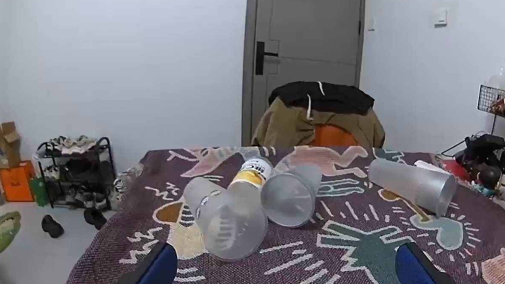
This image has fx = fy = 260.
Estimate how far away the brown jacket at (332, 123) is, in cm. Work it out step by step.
Real span ~ 58.1 cm
Opposite edges: (259, 121), (381, 125)
Span in pixels = sqrt((381 - 259)**2 + (125 - 121)**2) = 122 px
Depth = focal length * real span / span in pixels = 260 * 58.1 / 122 = 123.8 cm
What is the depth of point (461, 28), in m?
0.886
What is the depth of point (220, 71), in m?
1.669
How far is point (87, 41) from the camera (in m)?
1.305
